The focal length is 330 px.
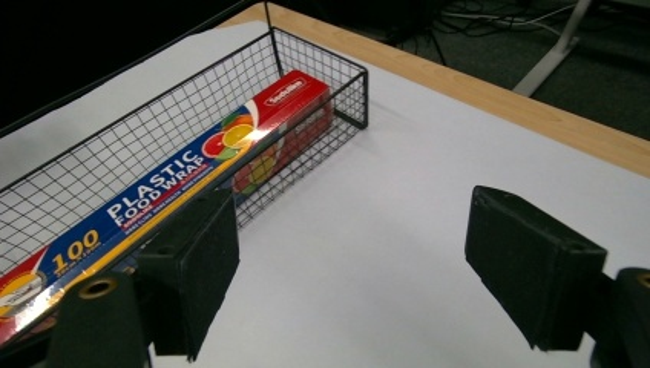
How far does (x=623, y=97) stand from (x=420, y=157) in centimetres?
149.5

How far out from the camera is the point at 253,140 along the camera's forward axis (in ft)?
0.99

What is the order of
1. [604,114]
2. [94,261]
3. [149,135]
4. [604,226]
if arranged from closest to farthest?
[94,261] < [604,226] < [149,135] < [604,114]

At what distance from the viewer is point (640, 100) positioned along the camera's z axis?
1301 millimetres

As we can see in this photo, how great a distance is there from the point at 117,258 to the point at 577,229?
0.37m

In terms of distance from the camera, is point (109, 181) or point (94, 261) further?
point (109, 181)

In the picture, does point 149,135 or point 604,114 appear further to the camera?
point 604,114

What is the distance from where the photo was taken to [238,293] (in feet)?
0.92

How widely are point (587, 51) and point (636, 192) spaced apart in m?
1.63

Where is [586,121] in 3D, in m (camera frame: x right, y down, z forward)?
(0.300, -0.071, 0.379)

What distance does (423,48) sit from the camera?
1655 mm

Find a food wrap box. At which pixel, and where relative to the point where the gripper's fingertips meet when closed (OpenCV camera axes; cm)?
(155,209), offset (-14.3, 1.4, 15.2)

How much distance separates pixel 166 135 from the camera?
0.41 m

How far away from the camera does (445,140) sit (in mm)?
358

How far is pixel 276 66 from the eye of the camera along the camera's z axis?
1.396 feet

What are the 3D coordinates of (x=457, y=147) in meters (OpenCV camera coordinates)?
(0.140, -0.038, 0.350)

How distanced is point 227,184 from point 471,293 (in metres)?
0.22

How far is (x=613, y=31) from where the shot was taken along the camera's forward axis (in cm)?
157.8
